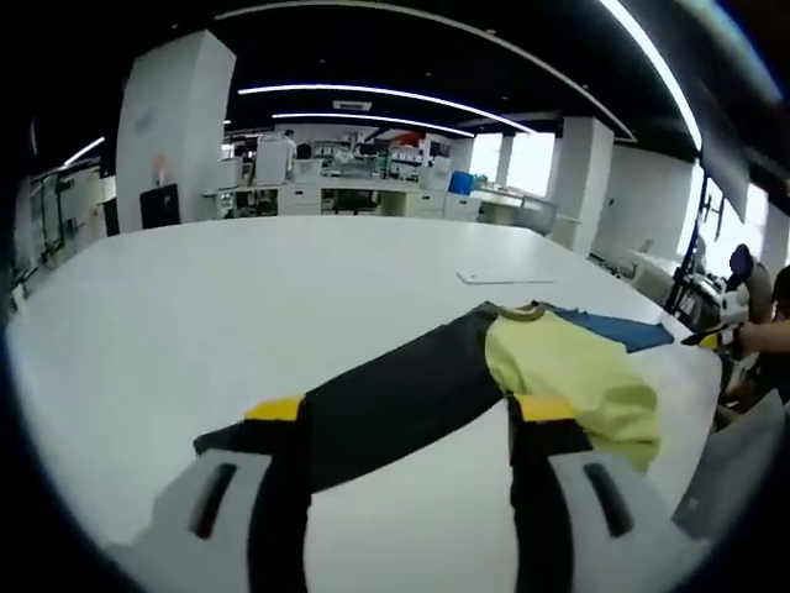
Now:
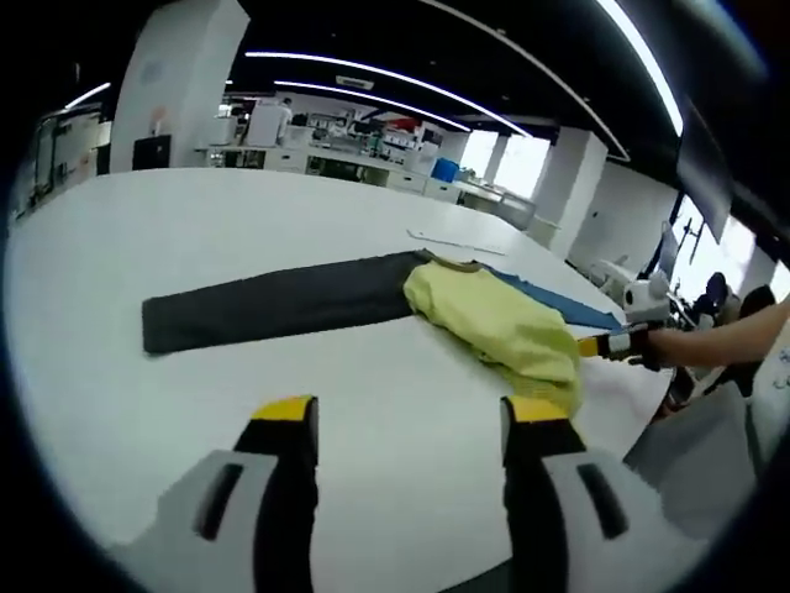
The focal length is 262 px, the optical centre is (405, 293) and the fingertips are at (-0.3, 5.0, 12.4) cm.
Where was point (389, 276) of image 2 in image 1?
[469, 352]
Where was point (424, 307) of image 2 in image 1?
[513, 386]
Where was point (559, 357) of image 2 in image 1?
[648, 412]
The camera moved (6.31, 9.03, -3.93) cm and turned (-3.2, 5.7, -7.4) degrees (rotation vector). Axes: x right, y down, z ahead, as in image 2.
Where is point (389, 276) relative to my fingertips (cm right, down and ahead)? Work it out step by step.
Same point in image 1: (469, 352)
Lens distortion: small
With the camera's turn undone = (469, 352) rotated by (3.2, -5.7, 7.4) degrees = (435, 342)
Parallax in y = 342 - 276 = 66 px
Pixels from centre = 342 - 293 = 49 px
Depth = (focal length × move down - pixels from centre × move ahead) / parallax = (262 × 9.03 - 49 × (-3.93)) / 66 = (2365.86 - (-192.57)) / 66 = 2558.43 / 66 = 38.8 cm
Right of the camera = (x - centre x) × depth / focal length = (389 - 405) × 38.8 / 262 = -2.4 cm
Down from the camera = (y - centre y) × depth / focal length = (276 - 293) × 38.8 / 262 = -2.5 cm
From the fingertips = (right, down, depth) - fingertips = (-2.4, -2.5, 38.8) - (-0.3, 5.0, 12.4) = (-2.1, -7.5, 26.4) cm
Would the fingertips close on that exact spot? no
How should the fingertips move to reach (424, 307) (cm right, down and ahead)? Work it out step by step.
Same point in image 1: (513, 386)
Lens distortion: too large to triangulate
Depth ≈ 32.2 cm
Right of the camera = (x - centre x) × depth / focal length = (424 - 405) × 32.2 / 262 = 2.3 cm
Down from the camera = (y - centre y) × depth / focal length = (307 - 293) × 32.2 / 262 = 1.7 cm
From the fingertips = (right, down, depth) - fingertips = (2.3, 1.7, 32.2) - (-0.3, 5.0, 12.4) = (2.6, -3.3, 19.8) cm
Would the fingertips close on that exact spot? no
